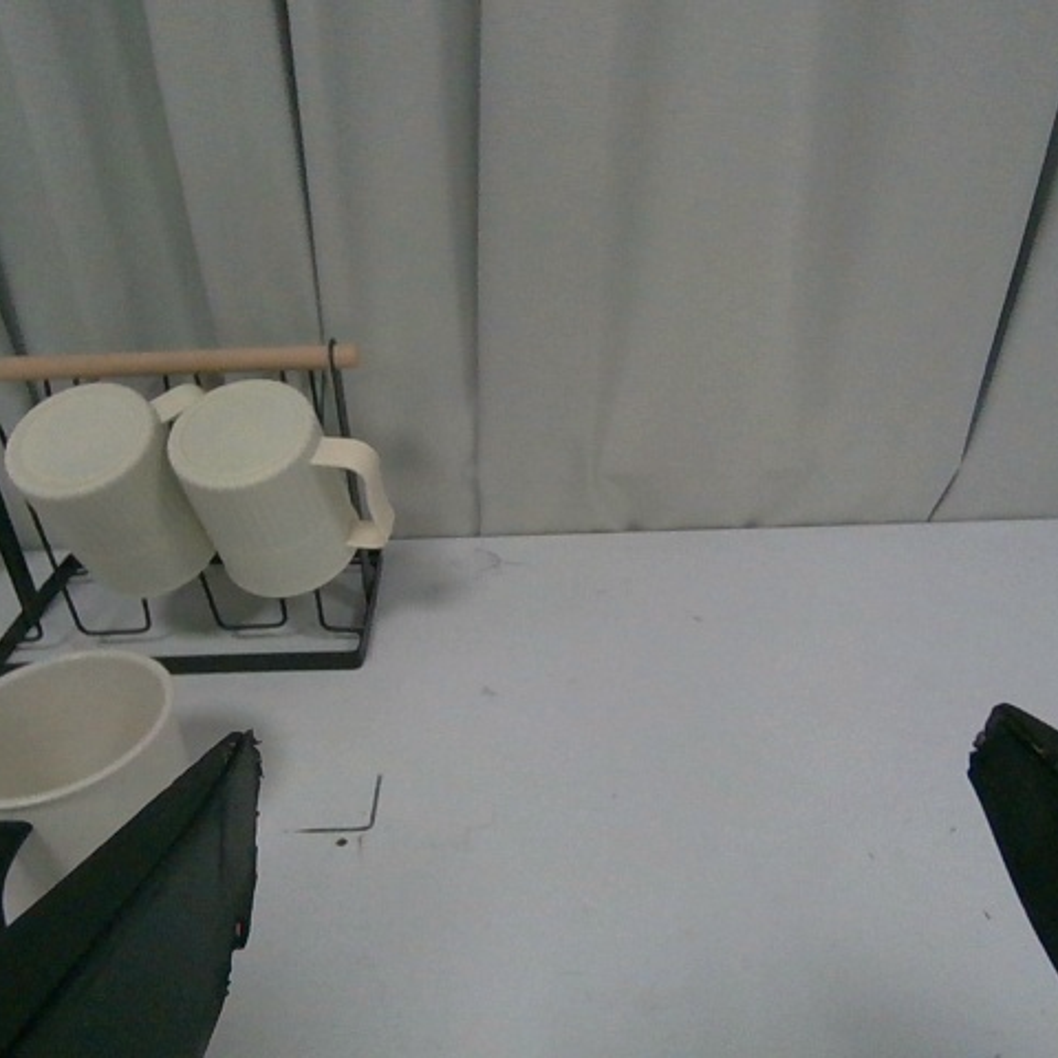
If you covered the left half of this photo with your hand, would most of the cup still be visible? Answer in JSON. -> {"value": "no"}
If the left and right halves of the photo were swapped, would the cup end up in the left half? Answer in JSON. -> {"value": "no"}
